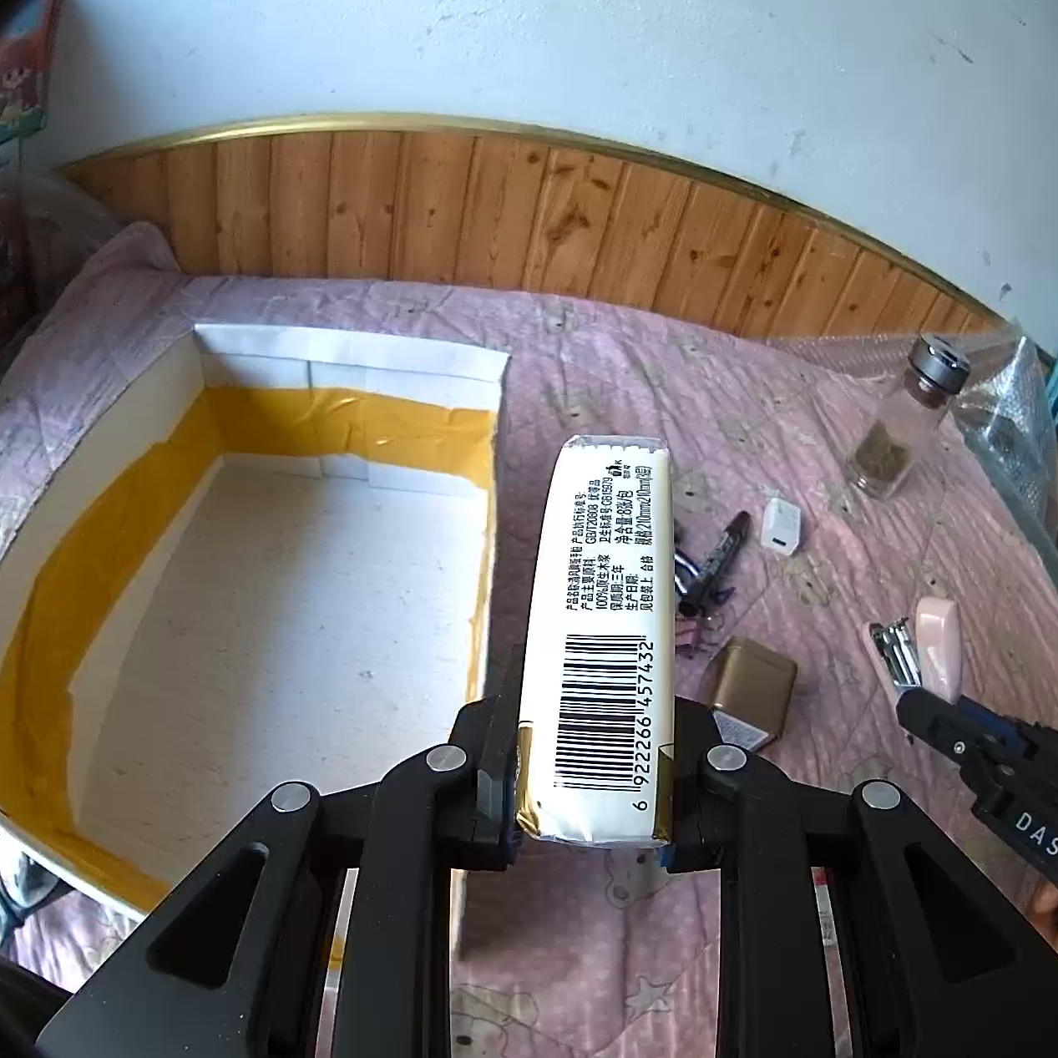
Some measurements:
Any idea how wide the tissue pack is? 0.02 m
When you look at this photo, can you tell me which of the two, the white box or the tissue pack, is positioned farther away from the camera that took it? The white box
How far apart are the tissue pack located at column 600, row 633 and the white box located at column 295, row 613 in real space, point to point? 0.26 m
